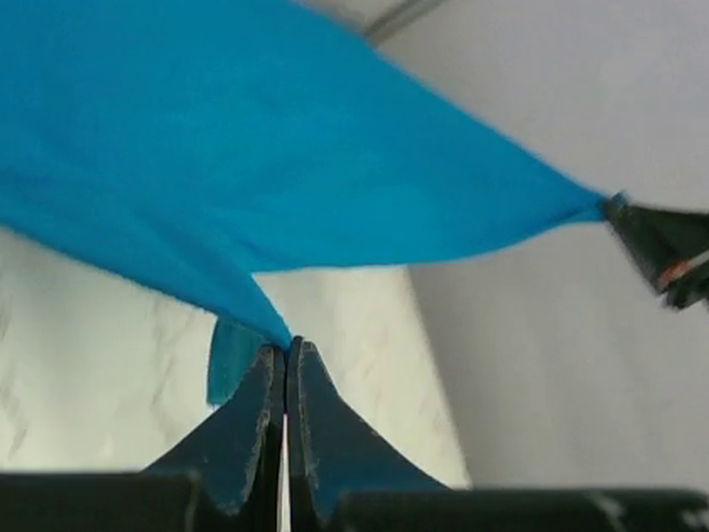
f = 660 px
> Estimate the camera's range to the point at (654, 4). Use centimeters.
81.8 centimeters.
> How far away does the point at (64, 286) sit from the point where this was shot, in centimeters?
49.3 centimeters.
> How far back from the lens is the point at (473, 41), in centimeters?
94.1 centimeters.
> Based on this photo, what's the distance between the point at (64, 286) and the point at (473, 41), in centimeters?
67.7 centimeters.
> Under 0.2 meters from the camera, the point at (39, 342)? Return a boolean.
False
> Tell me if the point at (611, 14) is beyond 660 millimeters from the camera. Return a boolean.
True
